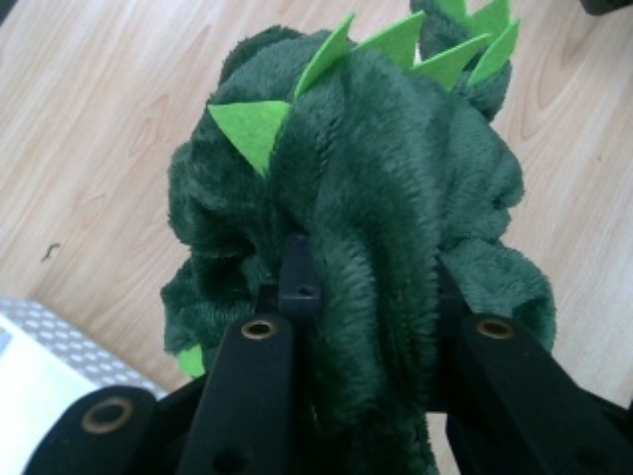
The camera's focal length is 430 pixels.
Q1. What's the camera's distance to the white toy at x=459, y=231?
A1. Not in this picture.

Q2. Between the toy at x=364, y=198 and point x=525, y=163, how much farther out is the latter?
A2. Approx. 235 mm.

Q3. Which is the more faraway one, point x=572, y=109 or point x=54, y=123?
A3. Point x=54, y=123.

